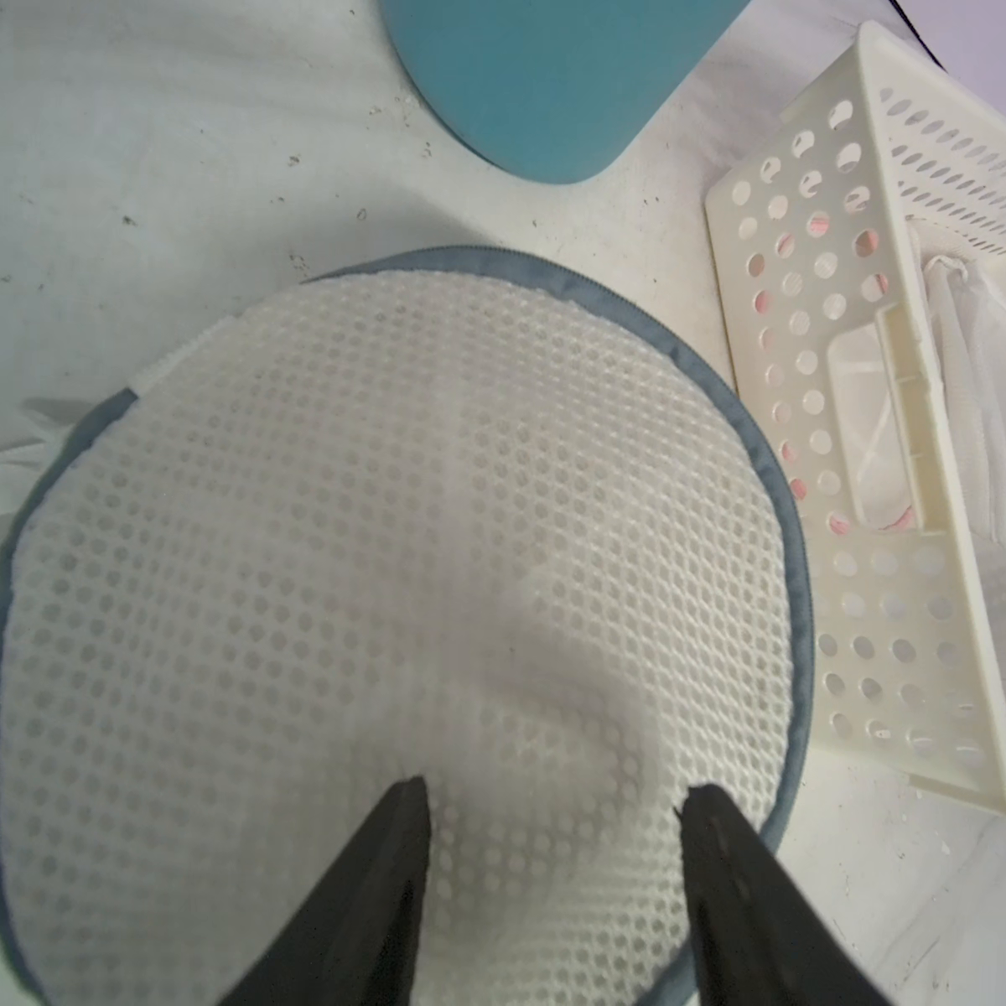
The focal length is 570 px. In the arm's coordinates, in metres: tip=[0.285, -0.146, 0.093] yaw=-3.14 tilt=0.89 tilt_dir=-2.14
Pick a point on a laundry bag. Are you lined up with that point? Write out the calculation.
Laundry bag: at (382, 521)
Going straight down, the gripper lands at: (551, 810)
Offset right in the picture ≈ -0.030 m
Offset up in the picture ≈ 0.046 m
Picture right, in the arm's axes = (cos(yaw), sin(yaw)) = (cos(-3.14), sin(-3.14)) = (-1.000, -0.002)
Picture up, in the arm's axes = (-sin(yaw), cos(yaw)) = (0.002, -1.000)
Move = offset right × picture right + offset up × picture up = -0.030 × (-1.000, -0.002) + 0.046 × (0.002, -1.000) = (0.030, -0.046) m
Target = tip + move = (0.285, -0.146) + (0.030, -0.046) = (0.315, -0.192) m
Length of the move = √(0.030² + (-0.046)²) = 0.055 m
Lined up (within 0.02 m)? 0.055 ≥ 0.02, so no
